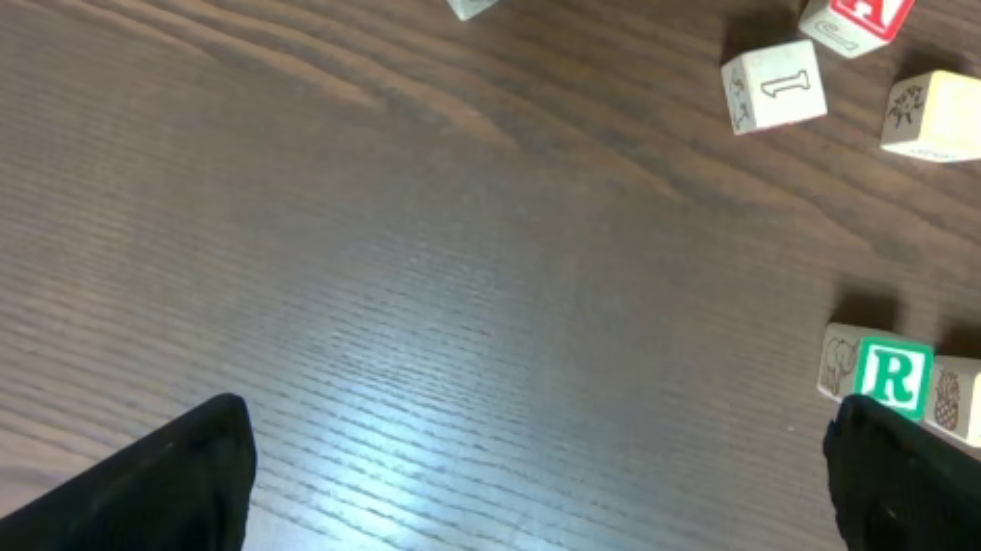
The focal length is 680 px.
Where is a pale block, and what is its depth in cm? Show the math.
Location: (772, 77)
Edge pixels: (728, 97), (817, 77)
Size in pixels = sqrt((817 - 728)^2 + (97 - 77)^2) = 91 px
True size ≈ 3.5 cm
Depth = focal length * true size / size in pixels = 680 * 3.5 / 91 = 26.2 cm
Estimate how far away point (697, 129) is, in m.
0.292
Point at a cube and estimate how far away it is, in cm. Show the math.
Location: (942, 111)
Edge pixels: (933, 161), (950, 73)
Size in pixels = sqrt((950 - 933)^2 + (161 - 73)^2) = 90 px
True size ≈ 3.6 cm
Depth = focal length * true size / size in pixels = 680 * 3.6 / 90 = 27.2 cm
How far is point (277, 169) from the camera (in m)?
0.285
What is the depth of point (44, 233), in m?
0.281
